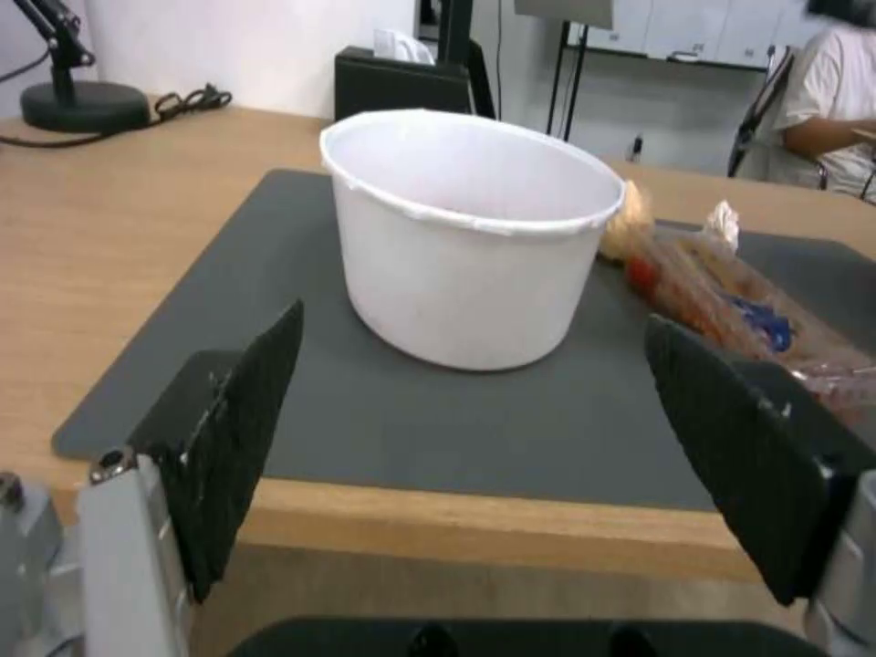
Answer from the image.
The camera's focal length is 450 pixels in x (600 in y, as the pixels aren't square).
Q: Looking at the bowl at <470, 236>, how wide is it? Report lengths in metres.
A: 0.184 m
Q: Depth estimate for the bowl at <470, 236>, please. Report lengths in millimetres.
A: 269 mm
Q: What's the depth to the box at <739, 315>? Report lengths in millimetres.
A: 343 mm
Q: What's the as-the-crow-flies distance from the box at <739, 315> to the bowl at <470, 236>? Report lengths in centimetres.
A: 23.0 cm
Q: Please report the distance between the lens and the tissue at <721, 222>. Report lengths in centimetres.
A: 50.6 cm
